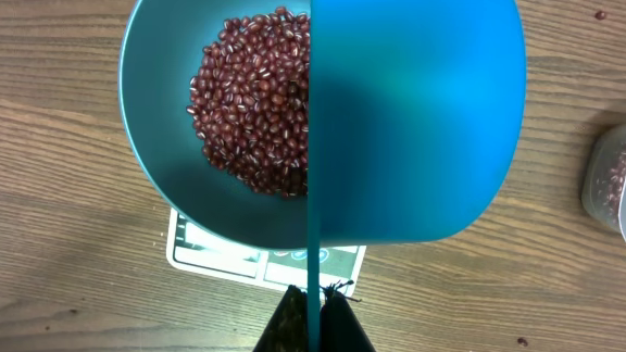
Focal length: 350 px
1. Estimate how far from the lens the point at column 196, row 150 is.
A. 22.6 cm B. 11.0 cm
A
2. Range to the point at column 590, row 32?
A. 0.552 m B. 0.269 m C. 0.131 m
B
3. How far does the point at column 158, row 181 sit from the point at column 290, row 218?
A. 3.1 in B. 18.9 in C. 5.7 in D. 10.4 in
A
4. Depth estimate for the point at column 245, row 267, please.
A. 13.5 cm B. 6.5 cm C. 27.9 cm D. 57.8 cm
C
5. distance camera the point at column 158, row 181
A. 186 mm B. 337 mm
A
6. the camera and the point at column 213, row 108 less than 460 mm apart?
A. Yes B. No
A
